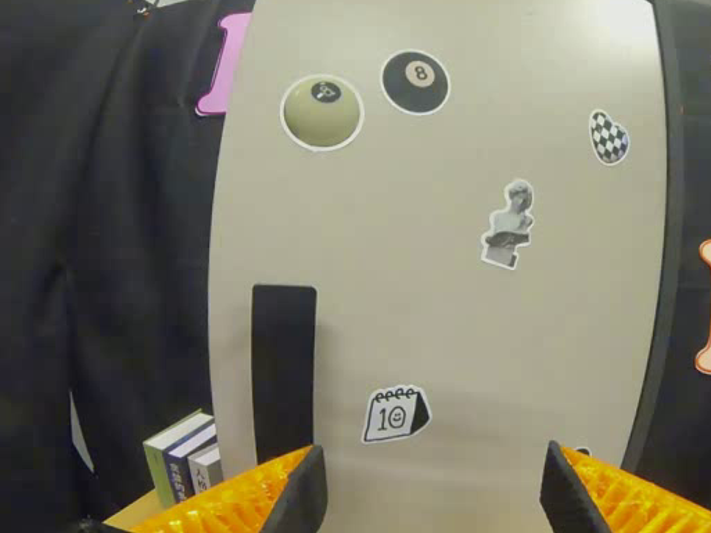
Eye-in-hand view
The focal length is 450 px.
Looking at this photo, what's the depth of the spot at pixel <153, 375>? -> 0.943 m.
Can you see the small bust? Answer yes or no. -> Yes.
From the camera, how far is the spot at pixel <132, 129>? -> 0.936 m.
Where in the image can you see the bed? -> I don't see any bed in this image.
